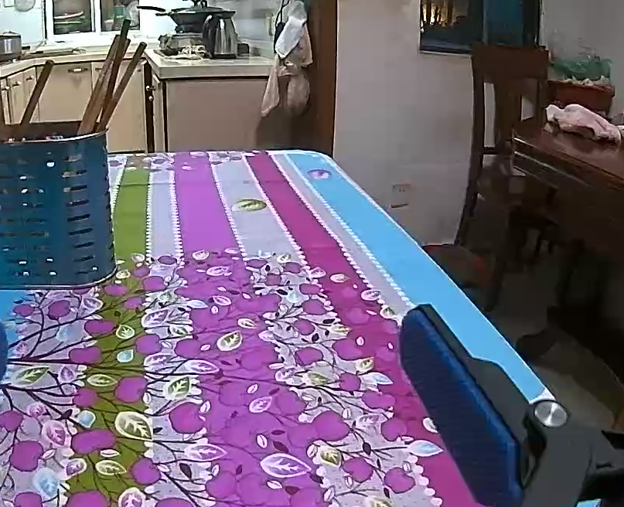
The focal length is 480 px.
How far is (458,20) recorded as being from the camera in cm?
174.9

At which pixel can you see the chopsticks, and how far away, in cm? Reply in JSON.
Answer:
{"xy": [109, 81], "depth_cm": 34.8}

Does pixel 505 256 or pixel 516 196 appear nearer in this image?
pixel 505 256

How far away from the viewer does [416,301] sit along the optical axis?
17.01 inches

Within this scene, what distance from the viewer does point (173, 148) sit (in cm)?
177.2

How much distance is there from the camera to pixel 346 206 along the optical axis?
0.62 m

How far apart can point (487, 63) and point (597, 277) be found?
0.95 meters

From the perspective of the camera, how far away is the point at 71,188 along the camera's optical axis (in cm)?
35.6

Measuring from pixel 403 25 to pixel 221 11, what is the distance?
956 mm

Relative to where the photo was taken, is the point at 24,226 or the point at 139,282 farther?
the point at 139,282

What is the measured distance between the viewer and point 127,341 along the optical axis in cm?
34.2

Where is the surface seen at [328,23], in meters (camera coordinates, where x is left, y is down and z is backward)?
(-0.082, -0.775, -1.491)

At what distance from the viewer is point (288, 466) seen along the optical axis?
0.26m

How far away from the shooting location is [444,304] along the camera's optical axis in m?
0.43

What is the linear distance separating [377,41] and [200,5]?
3.770 feet

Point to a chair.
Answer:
(503, 139)

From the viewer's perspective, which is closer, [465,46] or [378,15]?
[378,15]

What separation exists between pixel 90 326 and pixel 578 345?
1481mm

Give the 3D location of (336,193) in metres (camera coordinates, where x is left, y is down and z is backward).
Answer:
(-0.035, -0.083, -0.665)
